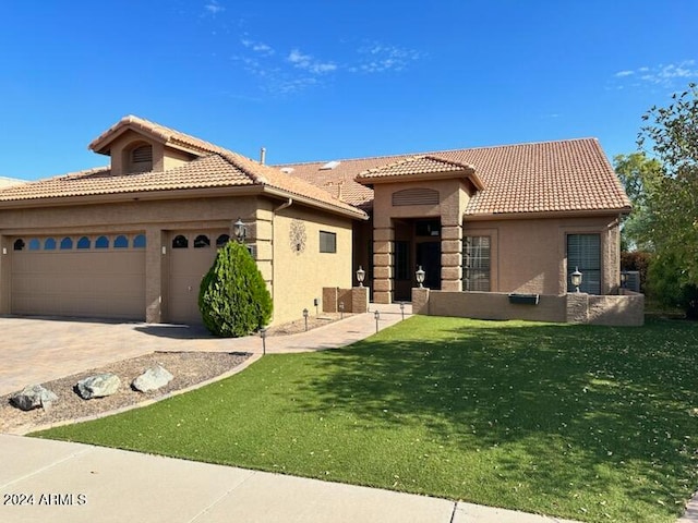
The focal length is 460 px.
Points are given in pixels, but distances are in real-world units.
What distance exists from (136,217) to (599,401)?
12.4 m

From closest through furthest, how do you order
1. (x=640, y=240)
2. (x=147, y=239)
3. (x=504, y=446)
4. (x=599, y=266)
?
(x=504, y=446), (x=640, y=240), (x=147, y=239), (x=599, y=266)

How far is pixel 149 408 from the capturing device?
19.2 ft

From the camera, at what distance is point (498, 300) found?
13836mm

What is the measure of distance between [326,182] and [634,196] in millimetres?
25889

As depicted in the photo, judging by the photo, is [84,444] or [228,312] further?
[228,312]

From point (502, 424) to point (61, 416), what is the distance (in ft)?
17.2

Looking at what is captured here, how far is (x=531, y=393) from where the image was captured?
20.3 feet

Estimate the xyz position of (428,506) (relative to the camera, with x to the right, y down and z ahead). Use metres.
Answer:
(0.59, 1.82, 3.43)

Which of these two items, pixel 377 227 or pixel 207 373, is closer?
pixel 207 373

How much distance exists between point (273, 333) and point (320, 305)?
4.16m

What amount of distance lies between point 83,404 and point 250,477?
3.38m

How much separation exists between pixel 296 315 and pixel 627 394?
930 cm

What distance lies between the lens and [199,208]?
12711mm

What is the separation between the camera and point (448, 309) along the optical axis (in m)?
14.4

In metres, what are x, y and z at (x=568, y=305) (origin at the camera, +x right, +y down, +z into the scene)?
(6.27, 1.26, 13.13)

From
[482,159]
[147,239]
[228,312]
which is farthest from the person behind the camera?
[482,159]

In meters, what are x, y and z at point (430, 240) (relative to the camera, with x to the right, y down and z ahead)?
(3.55, -0.93, 20.09)

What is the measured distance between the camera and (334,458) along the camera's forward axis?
426 cm

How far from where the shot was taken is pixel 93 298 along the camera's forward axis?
1430cm

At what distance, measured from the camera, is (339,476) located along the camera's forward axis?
3.90 metres

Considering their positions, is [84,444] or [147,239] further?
[147,239]

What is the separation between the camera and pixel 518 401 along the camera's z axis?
19.3ft
